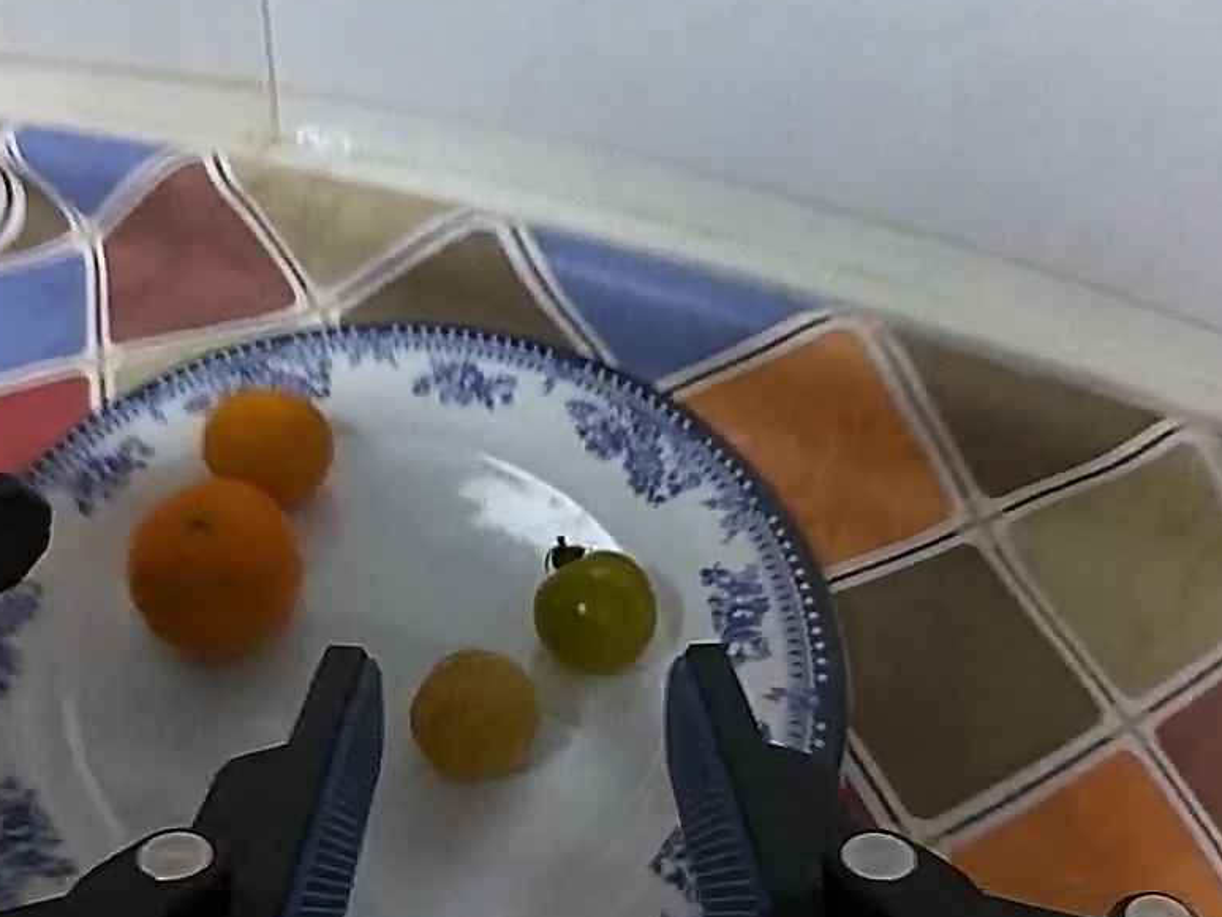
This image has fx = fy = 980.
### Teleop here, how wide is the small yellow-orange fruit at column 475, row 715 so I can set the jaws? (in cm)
2.6 centimeters or so.

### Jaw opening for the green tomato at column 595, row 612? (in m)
I'd say 0.028 meters.

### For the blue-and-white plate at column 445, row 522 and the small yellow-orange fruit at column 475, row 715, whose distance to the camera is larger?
That would be the blue-and-white plate.

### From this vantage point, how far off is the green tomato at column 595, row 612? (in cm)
21.5 centimeters from the camera.

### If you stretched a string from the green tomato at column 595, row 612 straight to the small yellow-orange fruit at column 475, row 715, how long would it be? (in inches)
Roughly 1.6 inches.

